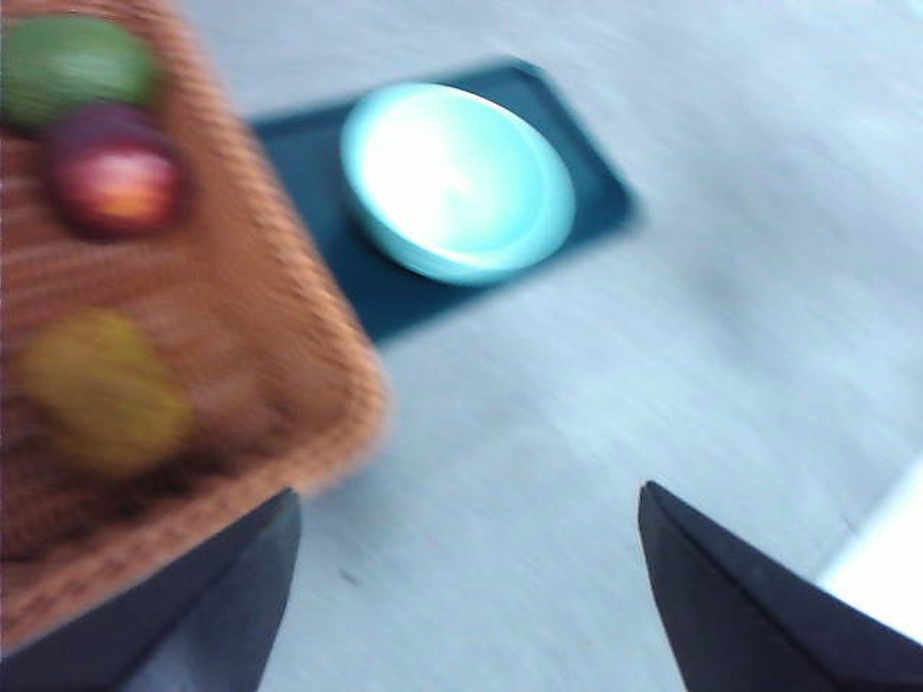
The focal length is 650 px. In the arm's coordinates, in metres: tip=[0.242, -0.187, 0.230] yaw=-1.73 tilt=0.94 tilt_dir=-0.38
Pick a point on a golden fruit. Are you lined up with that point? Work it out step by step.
Golden fruit: at (108, 391)
Spot straight below the gripper: (341, 647)
Gap right in the picture: about -0.105 m
Gap up in the picture: about 0.079 m
Picture right, in the arm's axes = (cos(yaw), sin(yaw)) = (cos(-1.73), sin(-1.73)) = (-0.159, -0.987)
Picture up, in the arm's axes = (-sin(yaw), cos(yaw)) = (0.987, -0.159)
Move = gap right * picture right + gap up * picture up = -0.105 * (-0.159, -0.987) + 0.079 * (0.987, -0.159) = (0.095, 0.091) m
Target = tip + move = (0.242, -0.187) + (0.095, 0.091) = (0.337, -0.096) m
Length of the move = sqrt(0.095^2 + 0.091^2) = 0.132 m
Lined up (within 0.02 m)? 0.132 >= 0.02, so no
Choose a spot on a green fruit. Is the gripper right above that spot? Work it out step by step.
Green fruit: at (72, 61)
Spot straight below the gripper: (341, 647)
Gap right in the picture: about -0.157 m
Gap up in the picture: about 0.234 m
Picture right, in the arm's axes = (cos(yaw), sin(yaw)) = (cos(-1.73), sin(-1.73)) = (-0.159, -0.987)
Picture up, in the arm's axes = (-sin(yaw), cos(yaw)) = (0.987, -0.159)
Move = gap right * picture right + gap up * picture up = -0.157 * (-0.159, -0.987) + 0.234 * (0.987, -0.159) = (0.256, 0.118) m
Target = tip + move = (0.242, -0.187) + (0.256, 0.118) = (0.498, -0.069) m
Length of the move = sqrt(0.256^2 + 0.118^2) = 0.282 m
Lined up (within 0.02 m)? 0.282 >= 0.02, so no
